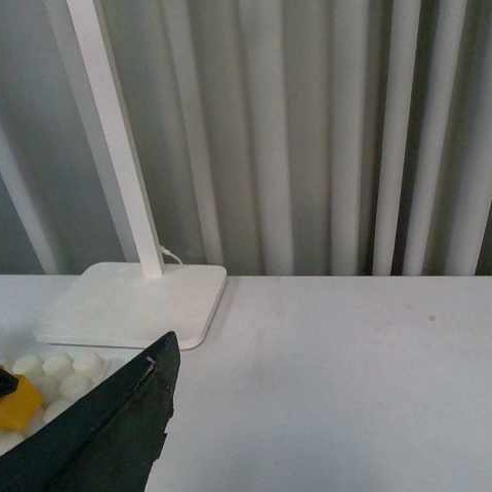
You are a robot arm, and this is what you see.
**Question:** For the fingers to point straight at the yellow block at pixel (9, 412), how much horizontal and vertical travel is needed in cm? Use signs: + is right and down.
**Answer:** (-25.6, 21.8)

**Question:** Teleop check — nudging the hand 20 centimetres forward, would it still be short of the yellow block at pixel (9, 412)?
**Answer:** no

